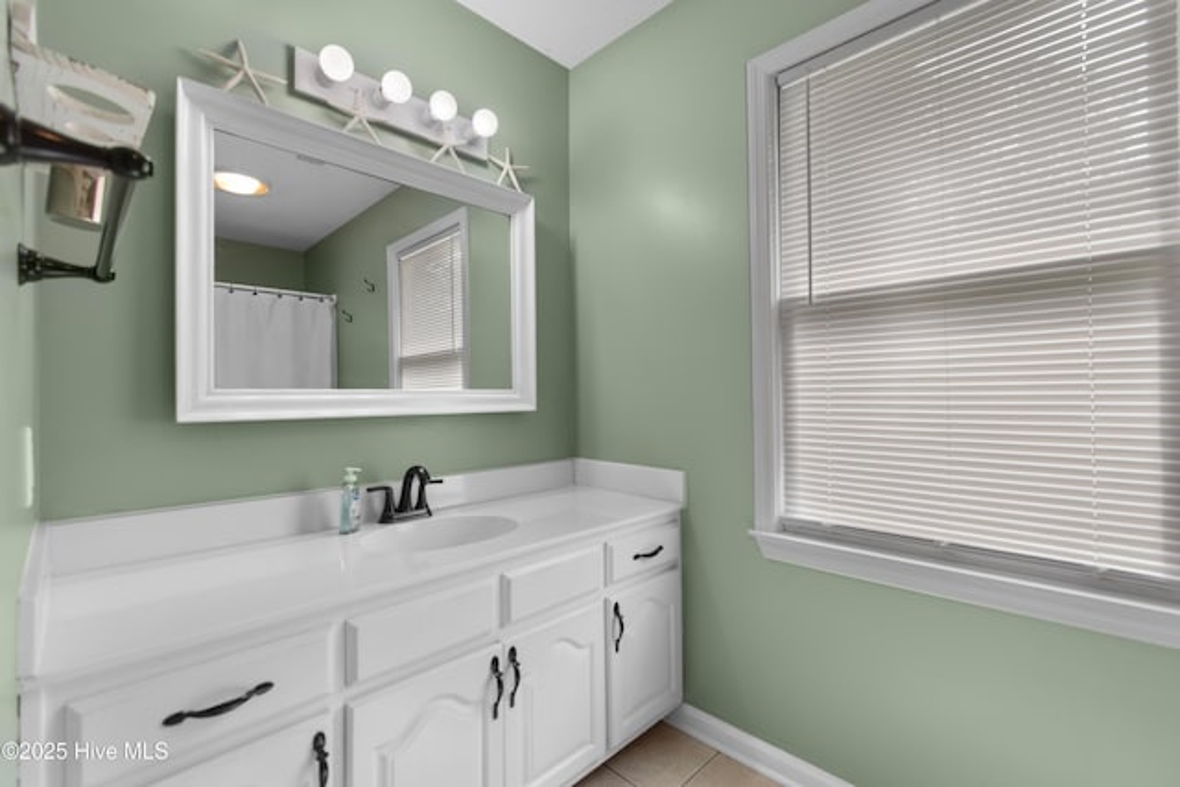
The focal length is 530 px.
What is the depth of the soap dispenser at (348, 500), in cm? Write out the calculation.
Opposite edges: (353, 467), (348, 534)
True size ~ 19.2 cm
Size in the image = sqrt((353 - 348)**2 + (534 - 467)**2) = 67 px
Depth = focal length * true size / size in the image = 530 * 19.2 / 67 = 151.9 cm
